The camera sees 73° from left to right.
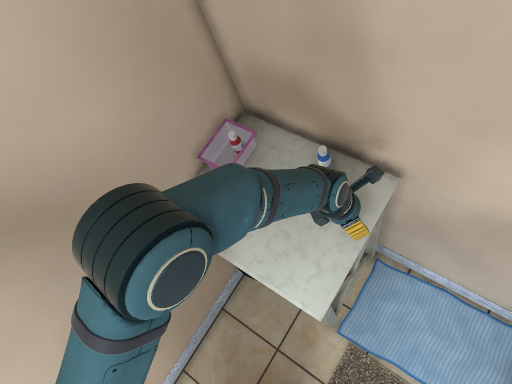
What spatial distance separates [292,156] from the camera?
937mm

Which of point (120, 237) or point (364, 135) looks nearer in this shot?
point (120, 237)

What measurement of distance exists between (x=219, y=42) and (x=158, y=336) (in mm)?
699

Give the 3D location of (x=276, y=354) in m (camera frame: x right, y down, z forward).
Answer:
(0.086, 0.680, 1.442)

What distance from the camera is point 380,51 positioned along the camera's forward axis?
566 millimetres

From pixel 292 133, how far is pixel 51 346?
2.643ft

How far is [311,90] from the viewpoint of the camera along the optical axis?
773 mm

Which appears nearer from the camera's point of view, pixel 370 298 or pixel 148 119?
pixel 148 119

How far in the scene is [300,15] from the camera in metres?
0.60

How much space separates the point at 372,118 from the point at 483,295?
0.95 m

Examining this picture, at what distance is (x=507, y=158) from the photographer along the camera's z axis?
1.994 feet

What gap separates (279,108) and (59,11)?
1.795 ft

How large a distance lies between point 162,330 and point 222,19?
647 millimetres

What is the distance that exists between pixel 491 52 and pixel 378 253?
3.810 ft

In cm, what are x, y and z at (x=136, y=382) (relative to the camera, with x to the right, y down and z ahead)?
(-11.7, 18.6, 33.6)

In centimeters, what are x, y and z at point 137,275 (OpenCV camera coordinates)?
(-8.7, 6.1, 25.2)

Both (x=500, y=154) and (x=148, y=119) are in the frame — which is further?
(x=148, y=119)

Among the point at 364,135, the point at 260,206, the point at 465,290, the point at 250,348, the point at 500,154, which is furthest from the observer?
the point at 250,348

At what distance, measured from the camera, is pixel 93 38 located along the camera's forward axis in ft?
1.92

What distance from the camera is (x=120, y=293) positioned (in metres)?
0.26

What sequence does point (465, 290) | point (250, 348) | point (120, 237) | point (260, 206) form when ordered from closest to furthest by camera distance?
point (120, 237)
point (260, 206)
point (465, 290)
point (250, 348)

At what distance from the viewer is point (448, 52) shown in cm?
49.6

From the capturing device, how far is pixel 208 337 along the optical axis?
1.54 meters
